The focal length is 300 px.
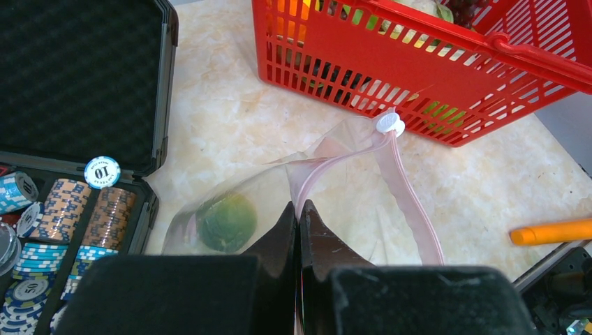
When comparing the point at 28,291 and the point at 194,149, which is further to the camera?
the point at 194,149

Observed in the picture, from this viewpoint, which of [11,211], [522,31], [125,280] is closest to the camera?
[125,280]

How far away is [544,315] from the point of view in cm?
44.3

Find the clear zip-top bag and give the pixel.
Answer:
(349,178)

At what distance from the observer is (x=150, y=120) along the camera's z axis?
0.37 m

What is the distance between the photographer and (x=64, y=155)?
371 mm

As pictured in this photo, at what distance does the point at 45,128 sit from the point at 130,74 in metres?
0.13

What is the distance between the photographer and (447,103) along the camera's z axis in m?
0.44

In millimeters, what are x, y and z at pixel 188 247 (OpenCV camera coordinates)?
(-148, 104, 393)

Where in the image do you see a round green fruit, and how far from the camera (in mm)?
[227, 222], 408 mm

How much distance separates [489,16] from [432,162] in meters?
0.31

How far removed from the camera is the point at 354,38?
1.238 feet

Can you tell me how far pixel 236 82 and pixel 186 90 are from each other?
84mm

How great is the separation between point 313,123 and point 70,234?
0.37 metres

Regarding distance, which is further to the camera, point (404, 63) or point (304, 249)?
point (404, 63)

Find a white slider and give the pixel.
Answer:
(389, 124)

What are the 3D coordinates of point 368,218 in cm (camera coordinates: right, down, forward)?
(10.5, 7.8, 46.8)

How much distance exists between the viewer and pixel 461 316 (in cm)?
3.0

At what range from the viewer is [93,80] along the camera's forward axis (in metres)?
0.36

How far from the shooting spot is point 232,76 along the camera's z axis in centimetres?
52.7
